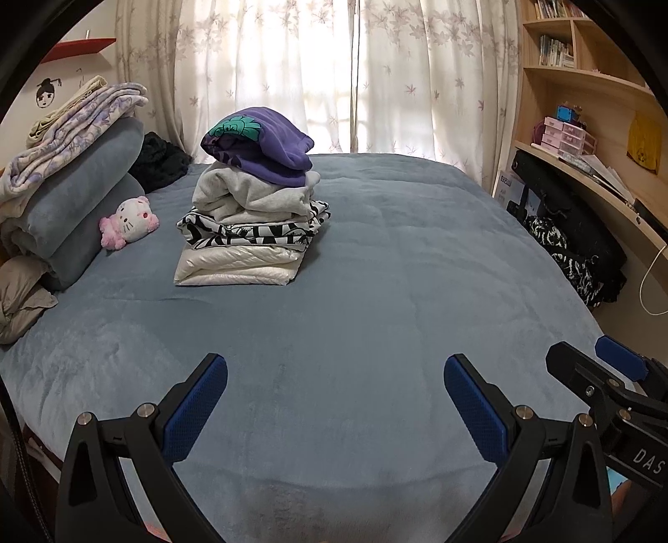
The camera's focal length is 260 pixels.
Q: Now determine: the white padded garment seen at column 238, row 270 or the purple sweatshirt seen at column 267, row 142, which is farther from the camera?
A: white padded garment
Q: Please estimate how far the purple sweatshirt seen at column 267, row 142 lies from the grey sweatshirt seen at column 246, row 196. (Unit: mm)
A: 115
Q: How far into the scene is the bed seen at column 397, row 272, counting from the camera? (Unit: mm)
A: 548
